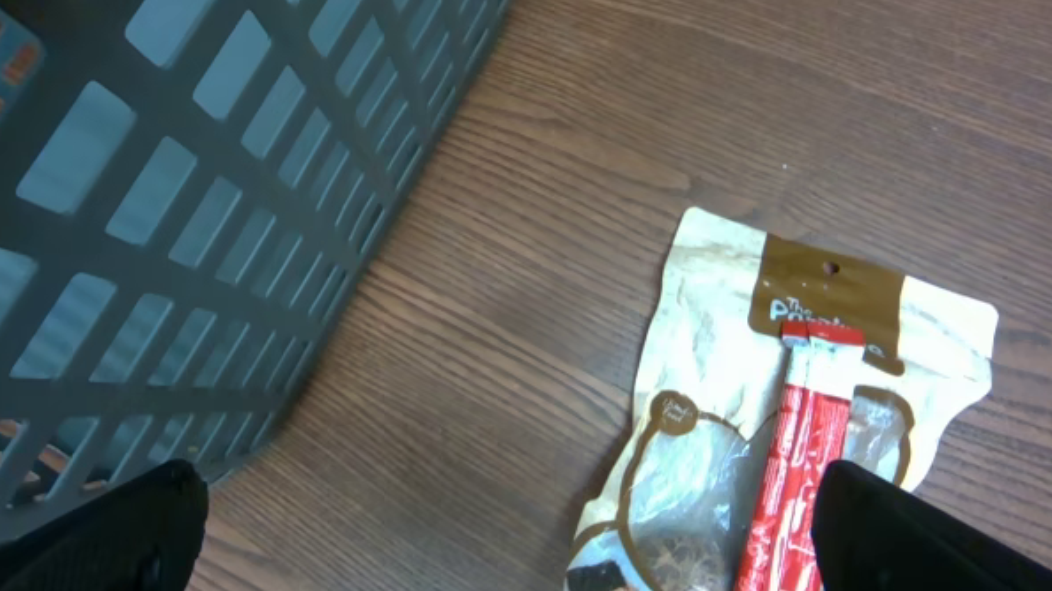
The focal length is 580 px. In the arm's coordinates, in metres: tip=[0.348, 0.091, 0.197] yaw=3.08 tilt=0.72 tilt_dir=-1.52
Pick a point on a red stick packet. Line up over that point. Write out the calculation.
Red stick packet: at (778, 575)
Going straight down, the gripper lands at: (535, 460)
Error right in the image ≈ 0.101 m
Error up in the image ≈ -0.044 m
Image right, in the arm's axes = (cos(yaw), sin(yaw)) = (cos(3.08), sin(3.08)) = (-0.998, 0.062)
Image up, in the arm's axes = (-sin(yaw), cos(yaw)) = (-0.062, -0.998)
Move = error right * image right + error up * image up = 0.101 * (-0.998, 0.062) + (-0.044) * (-0.062, -0.998) = (-0.098, 0.050) m
New position = tip + move = (0.348, 0.091) + (-0.098, 0.050) = (0.250, 0.141) m
Distance to move = sqrt((-0.098)^2 + 0.050^2) = 0.110 m
Lined up before the move (within 0.02 m)? 0.110 >= 0.02, so no
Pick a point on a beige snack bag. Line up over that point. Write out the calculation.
Beige snack bag: at (748, 280)
Going straight down, the gripper lands at: (535, 460)
Error right in the image ≈ 0.109 m
Error up in the image ≈ 0.090 m
Image right, in the arm's axes = (cos(yaw), sin(yaw)) = (cos(3.08), sin(3.08)) = (-0.998, 0.062)
Image up, in the arm's axes = (-sin(yaw), cos(yaw)) = (-0.062, -0.998)
Move = error right * image right + error up * image up = 0.109 * (-0.998, 0.062) + 0.090 * (-0.062, -0.998) = (-0.114, -0.083) m
New position = tip + move = (0.348, 0.091) + (-0.114, -0.083) = (0.234, 0.008) m
Distance to move = sqrt((-0.114)^2 + (-0.083)^2) = 0.141 m
Lined up before the move (within 0.02 m)? 0.141 >= 0.02, so no
